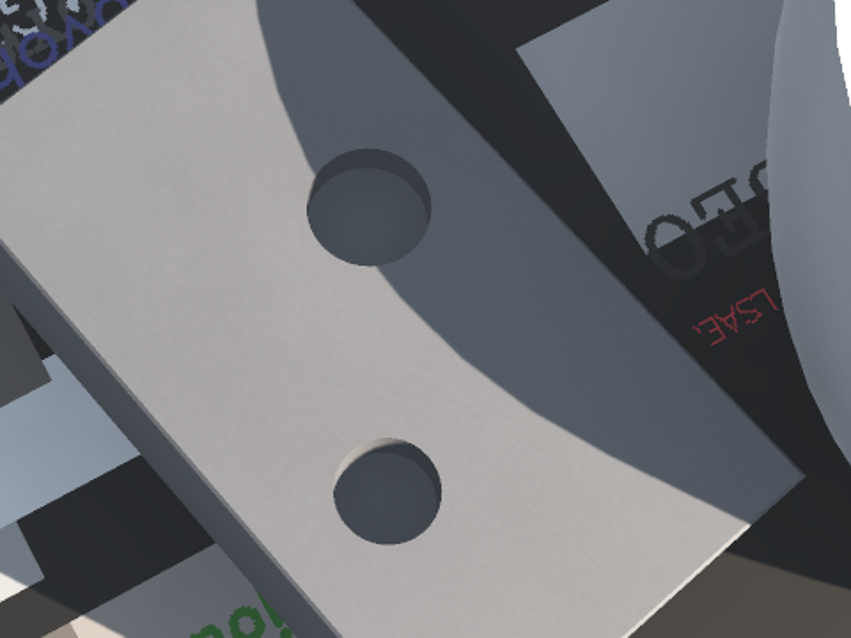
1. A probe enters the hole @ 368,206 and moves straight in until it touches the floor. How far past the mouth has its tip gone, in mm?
7 mm.
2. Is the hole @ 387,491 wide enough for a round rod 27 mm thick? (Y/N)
N.
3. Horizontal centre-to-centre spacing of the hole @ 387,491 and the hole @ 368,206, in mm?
39 mm.
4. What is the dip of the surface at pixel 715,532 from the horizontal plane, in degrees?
0 deg.
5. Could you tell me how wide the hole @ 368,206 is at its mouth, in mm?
17 mm.
